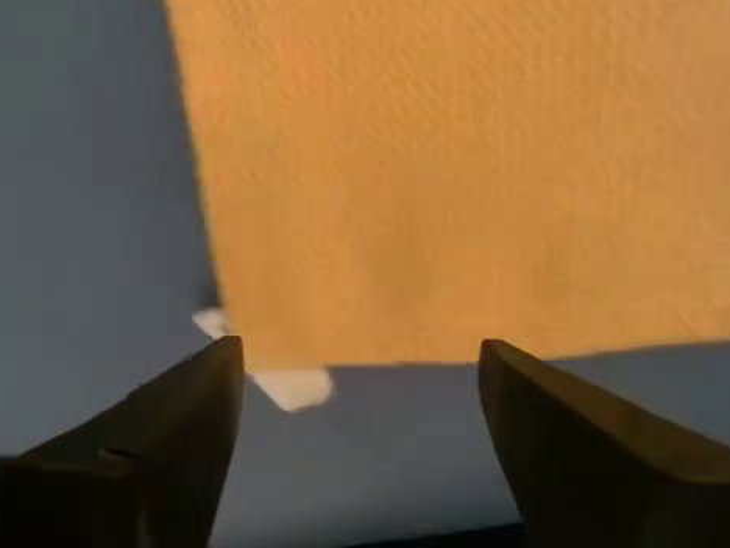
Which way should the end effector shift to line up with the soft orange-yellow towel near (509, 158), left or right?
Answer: right
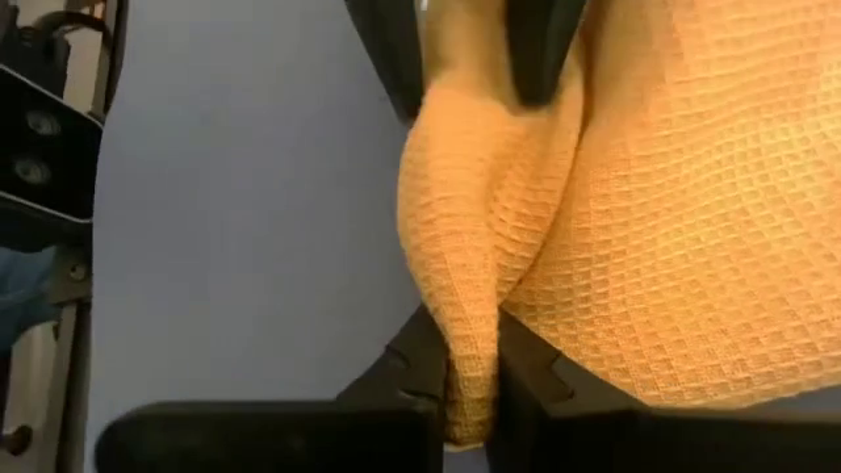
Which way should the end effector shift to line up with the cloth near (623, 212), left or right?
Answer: right
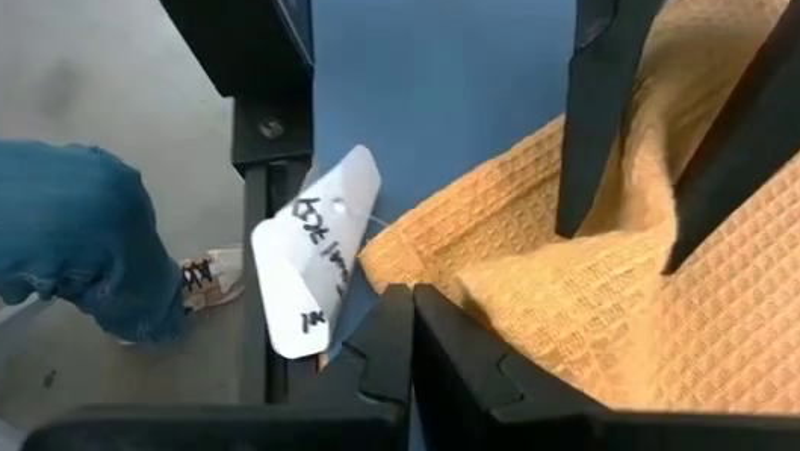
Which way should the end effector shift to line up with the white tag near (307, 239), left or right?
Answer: left
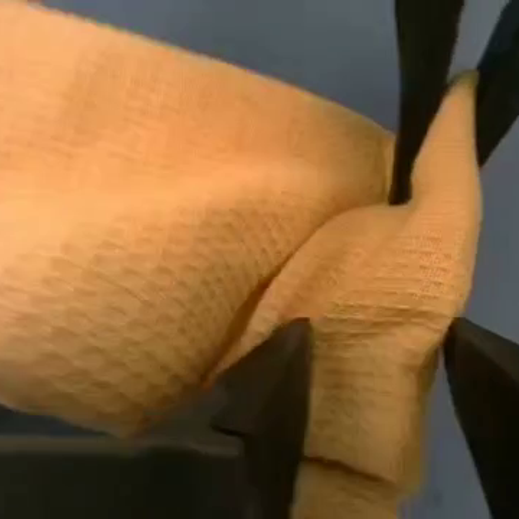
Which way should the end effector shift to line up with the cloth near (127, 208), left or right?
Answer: left
